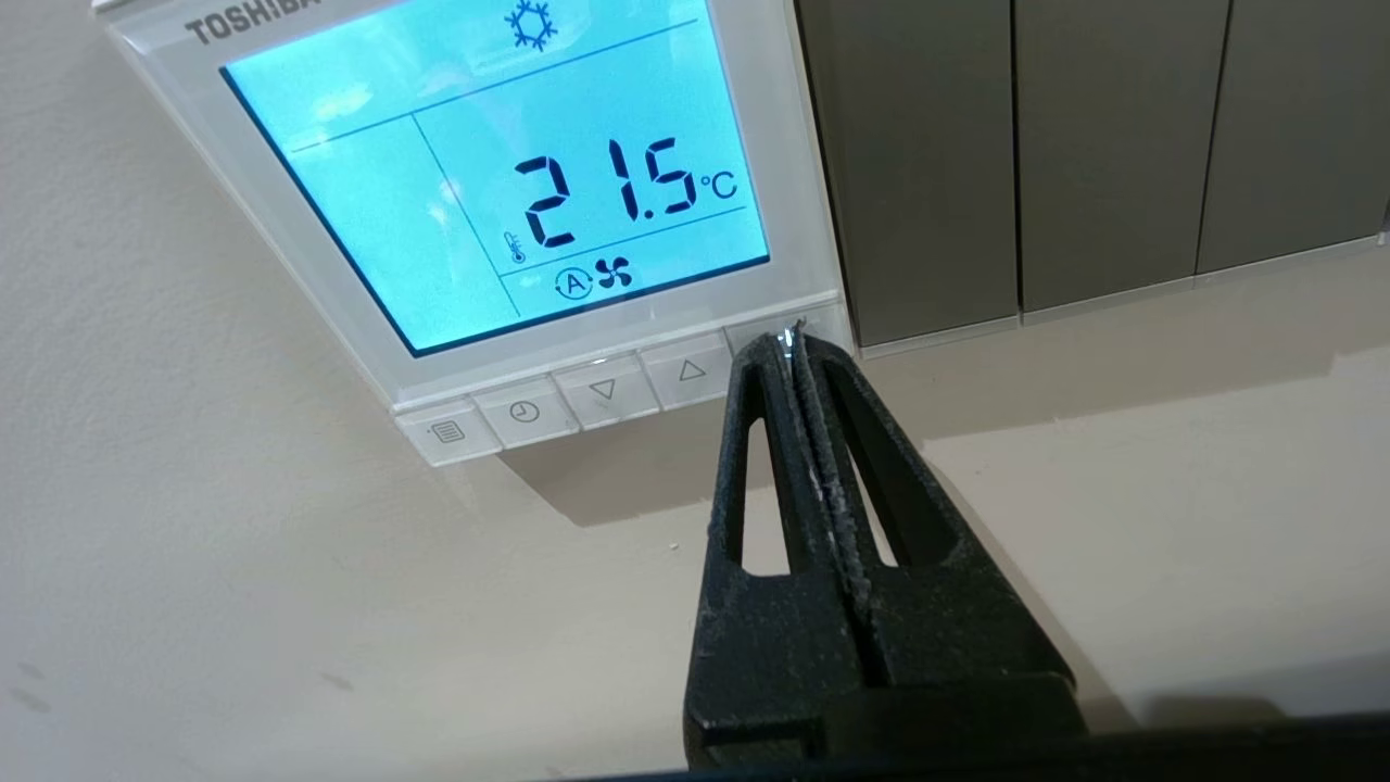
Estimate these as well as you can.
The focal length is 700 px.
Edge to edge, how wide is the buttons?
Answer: 1.5cm
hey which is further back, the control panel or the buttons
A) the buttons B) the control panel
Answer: A
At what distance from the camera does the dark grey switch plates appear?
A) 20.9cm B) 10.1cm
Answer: B
